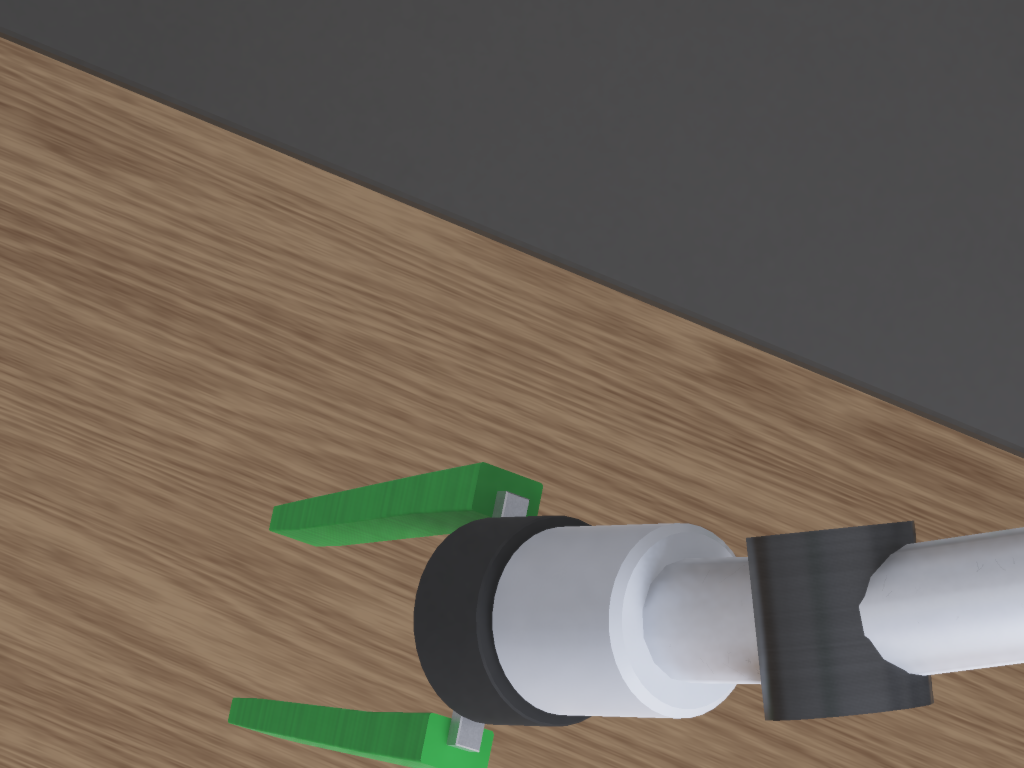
depth from camera for the spot at (303, 84) Answer: 1.55 m
How do the spot at (937, 451) and the spot at (470, 615) compare, which is closer to the camera? Answer: the spot at (470, 615)
If I'm looking through this camera, how far away is the spot at (777, 615)? Answer: 1.15 m
From where this photo was taken, how far away is the spot at (1003, 627)? Answer: 1.11 m
